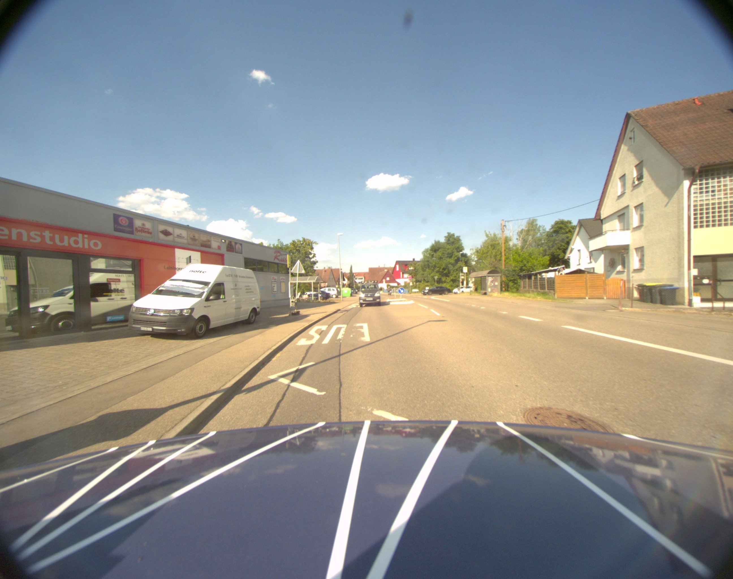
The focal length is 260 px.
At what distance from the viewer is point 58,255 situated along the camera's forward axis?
735cm

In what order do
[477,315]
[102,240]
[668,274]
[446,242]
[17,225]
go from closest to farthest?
[17,225] < [102,240] < [477,315] < [668,274] < [446,242]

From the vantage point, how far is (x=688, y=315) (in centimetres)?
953

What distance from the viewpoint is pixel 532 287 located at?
2523 centimetres

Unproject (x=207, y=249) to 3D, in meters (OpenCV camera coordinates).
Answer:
(-8.85, -2.35, 14.25)

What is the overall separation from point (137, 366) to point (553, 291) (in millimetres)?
24060

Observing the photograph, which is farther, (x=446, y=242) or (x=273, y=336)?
(x=446, y=242)

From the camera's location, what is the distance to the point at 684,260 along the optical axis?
12641mm

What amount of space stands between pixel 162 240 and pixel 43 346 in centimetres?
626

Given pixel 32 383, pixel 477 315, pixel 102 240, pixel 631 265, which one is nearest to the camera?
pixel 32 383

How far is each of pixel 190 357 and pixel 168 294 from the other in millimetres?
3042

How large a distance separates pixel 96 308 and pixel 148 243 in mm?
3243

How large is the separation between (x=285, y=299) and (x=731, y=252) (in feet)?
86.6

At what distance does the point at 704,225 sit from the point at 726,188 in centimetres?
184

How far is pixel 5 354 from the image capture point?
6.09m

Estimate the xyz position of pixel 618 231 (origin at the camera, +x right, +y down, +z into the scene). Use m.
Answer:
(16.86, -4.12, 17.32)

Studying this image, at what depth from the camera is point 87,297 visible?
316 inches

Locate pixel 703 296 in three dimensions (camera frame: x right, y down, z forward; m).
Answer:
(16.78, 0.20, 12.88)

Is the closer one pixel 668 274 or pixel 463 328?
pixel 463 328

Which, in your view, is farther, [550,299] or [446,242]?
[446,242]

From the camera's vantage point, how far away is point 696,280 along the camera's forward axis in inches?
507

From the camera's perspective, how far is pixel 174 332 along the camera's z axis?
23.8ft

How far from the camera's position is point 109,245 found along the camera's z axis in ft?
28.1
